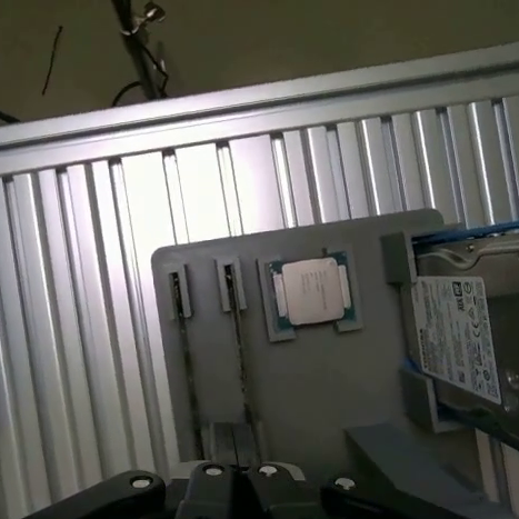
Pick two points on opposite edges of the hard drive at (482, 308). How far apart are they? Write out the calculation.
True span ~ 10.4 cm
Edges: (482, 229), (482, 429)
Span in the image = 429 - 229 = 200 px
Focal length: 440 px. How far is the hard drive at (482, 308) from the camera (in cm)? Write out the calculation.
Distance = focal length * true span / span in the image = 440 * 10.4 / 200 = 22.9 cm
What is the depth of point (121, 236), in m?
0.320
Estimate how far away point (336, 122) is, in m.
0.318
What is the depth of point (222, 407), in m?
0.306
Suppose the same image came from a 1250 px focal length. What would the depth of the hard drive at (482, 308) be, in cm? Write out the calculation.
Distance = focal length * true span / span in the image = 1250 * 10.4 / 200 = 65.0 cm
